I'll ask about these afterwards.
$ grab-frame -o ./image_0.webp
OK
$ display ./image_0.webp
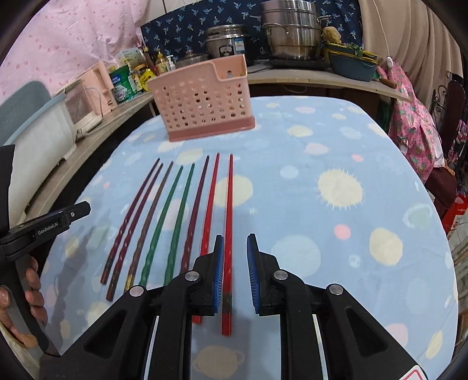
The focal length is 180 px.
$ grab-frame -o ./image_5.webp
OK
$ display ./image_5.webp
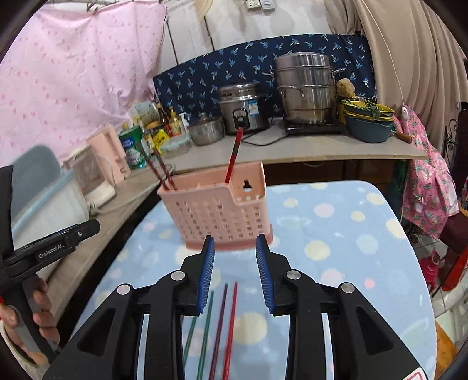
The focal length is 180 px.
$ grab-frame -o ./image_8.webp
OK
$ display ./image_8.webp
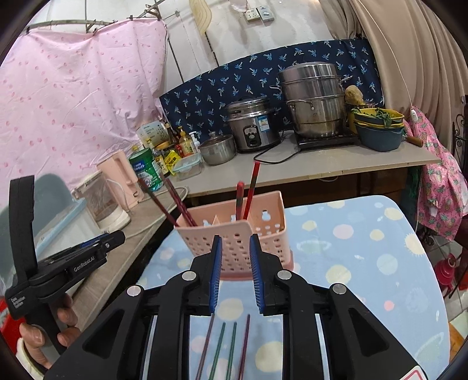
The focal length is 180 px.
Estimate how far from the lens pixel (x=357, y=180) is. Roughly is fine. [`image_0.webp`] Approximately 202 mm.
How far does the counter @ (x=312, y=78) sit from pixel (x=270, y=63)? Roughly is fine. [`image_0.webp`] Approximately 264 mm.
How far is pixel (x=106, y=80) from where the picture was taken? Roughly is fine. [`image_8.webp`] That's 682 mm.
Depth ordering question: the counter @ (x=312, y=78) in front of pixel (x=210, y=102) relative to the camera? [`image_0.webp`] No
